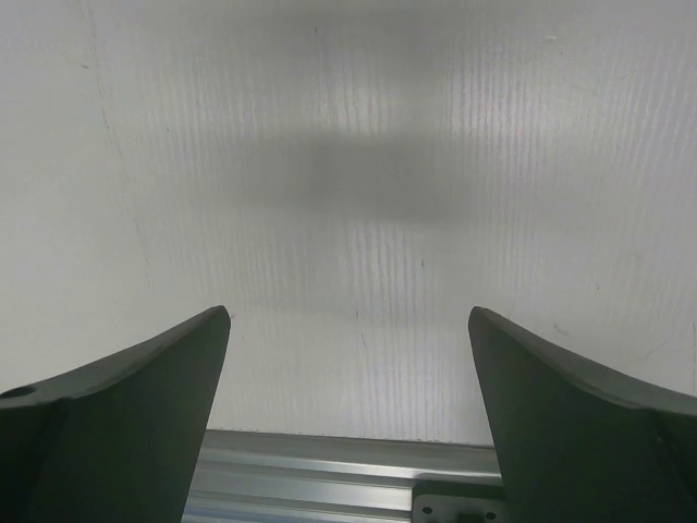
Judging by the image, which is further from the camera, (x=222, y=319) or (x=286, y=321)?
(x=286, y=321)

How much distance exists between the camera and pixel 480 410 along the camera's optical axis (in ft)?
0.826

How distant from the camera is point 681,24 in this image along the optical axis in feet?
0.562

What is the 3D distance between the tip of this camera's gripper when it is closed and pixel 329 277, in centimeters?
8.5

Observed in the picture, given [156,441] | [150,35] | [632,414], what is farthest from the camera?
[150,35]

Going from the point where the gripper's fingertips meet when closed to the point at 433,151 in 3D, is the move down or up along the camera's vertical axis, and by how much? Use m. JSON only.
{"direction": "up", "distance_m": 0.073}

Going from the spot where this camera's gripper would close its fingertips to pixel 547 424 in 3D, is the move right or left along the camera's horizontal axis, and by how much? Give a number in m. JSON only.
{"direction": "right", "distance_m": 0.044}

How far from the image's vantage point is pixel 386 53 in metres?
0.190

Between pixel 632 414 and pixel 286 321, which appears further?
pixel 286 321

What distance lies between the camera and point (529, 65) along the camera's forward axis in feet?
0.603

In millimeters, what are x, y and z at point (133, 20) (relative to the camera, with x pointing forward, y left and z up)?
(199, 102, 117)

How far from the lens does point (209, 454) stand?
29.1cm

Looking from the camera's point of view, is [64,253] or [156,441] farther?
[64,253]

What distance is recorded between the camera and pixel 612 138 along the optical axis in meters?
0.190

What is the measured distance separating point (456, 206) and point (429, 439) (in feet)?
0.486

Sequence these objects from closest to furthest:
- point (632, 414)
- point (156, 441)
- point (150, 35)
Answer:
1. point (632, 414)
2. point (156, 441)
3. point (150, 35)

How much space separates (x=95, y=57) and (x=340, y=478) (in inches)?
11.11

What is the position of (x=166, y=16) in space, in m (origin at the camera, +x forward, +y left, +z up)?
(0.196, 0.086, 0.117)

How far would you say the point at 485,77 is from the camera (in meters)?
0.188

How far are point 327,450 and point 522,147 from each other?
0.703 ft

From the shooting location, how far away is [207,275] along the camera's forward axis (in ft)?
0.797

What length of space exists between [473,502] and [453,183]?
0.689 feet

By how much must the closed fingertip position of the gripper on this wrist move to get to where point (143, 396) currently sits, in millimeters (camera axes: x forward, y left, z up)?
(-60, 42, -10)

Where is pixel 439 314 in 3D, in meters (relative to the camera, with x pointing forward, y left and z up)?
(0.233, -0.049, -0.026)

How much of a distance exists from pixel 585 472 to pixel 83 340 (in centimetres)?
29.1

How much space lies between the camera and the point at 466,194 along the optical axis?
0.680ft

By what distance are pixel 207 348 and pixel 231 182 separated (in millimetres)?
118
